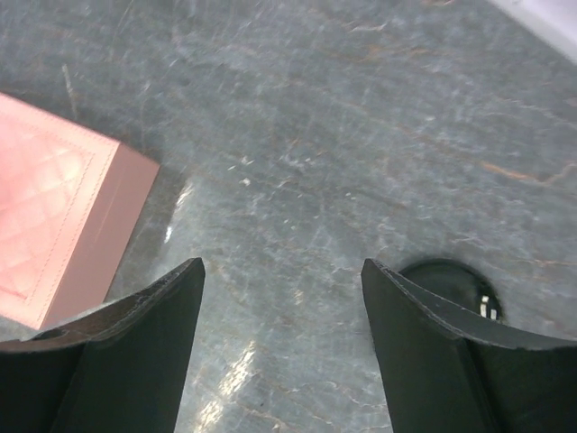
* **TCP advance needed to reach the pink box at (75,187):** 133 mm
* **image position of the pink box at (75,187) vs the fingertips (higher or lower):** Higher
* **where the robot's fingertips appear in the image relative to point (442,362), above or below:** Above
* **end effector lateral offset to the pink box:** Left: 177 mm
